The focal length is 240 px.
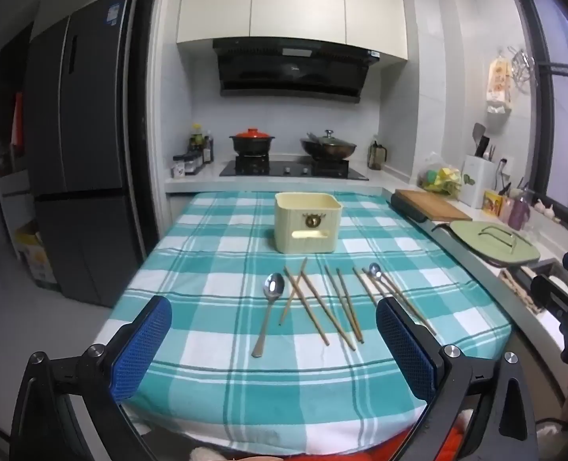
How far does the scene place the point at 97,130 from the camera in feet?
2.677

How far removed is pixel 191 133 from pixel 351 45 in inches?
42.67

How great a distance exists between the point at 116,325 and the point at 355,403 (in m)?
0.417

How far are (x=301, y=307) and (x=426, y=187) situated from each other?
1031mm

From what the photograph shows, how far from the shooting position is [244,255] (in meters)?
0.609

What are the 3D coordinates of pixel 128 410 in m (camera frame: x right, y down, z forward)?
(-0.203, 0.244, 0.209)

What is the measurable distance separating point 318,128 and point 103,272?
1.631 meters

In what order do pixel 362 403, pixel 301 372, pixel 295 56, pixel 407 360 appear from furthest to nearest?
pixel 295 56 → pixel 301 372 → pixel 362 403 → pixel 407 360

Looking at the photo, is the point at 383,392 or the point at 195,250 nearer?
the point at 383,392

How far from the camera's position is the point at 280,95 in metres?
1.407

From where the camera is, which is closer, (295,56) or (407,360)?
(407,360)

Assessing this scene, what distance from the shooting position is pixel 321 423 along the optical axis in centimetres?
23.6

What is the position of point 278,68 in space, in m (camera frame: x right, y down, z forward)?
(-0.019, -0.933, 1.184)

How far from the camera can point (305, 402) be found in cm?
26.6

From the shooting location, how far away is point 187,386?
26.9 centimetres

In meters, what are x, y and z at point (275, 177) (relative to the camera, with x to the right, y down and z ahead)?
(-0.038, -0.250, 1.140)

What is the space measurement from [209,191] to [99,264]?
2.662 ft

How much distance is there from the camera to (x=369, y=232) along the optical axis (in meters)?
0.766

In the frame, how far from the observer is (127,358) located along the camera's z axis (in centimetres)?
6.5

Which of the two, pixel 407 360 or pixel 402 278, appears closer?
pixel 407 360

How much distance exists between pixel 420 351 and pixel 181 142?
1.407 meters

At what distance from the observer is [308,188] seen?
1091mm

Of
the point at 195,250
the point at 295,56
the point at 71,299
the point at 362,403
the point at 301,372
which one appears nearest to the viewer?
the point at 362,403
